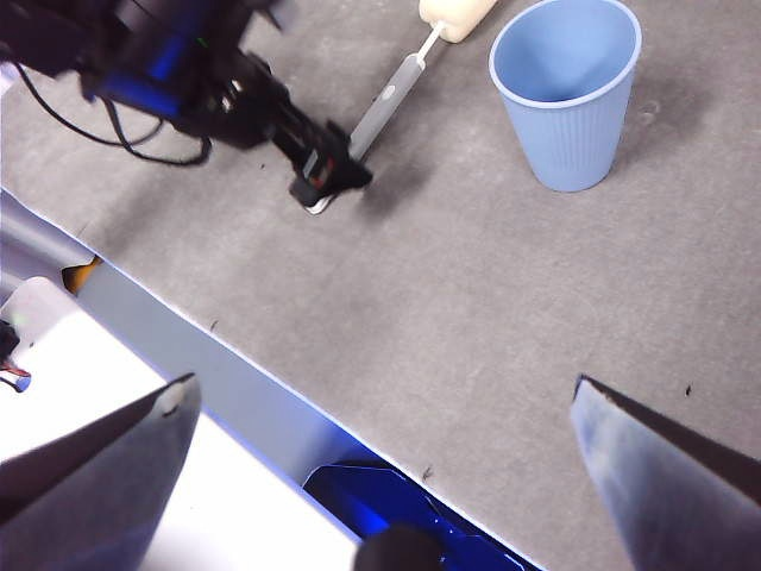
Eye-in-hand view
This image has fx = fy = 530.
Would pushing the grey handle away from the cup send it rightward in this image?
no
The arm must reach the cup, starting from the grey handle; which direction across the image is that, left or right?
right
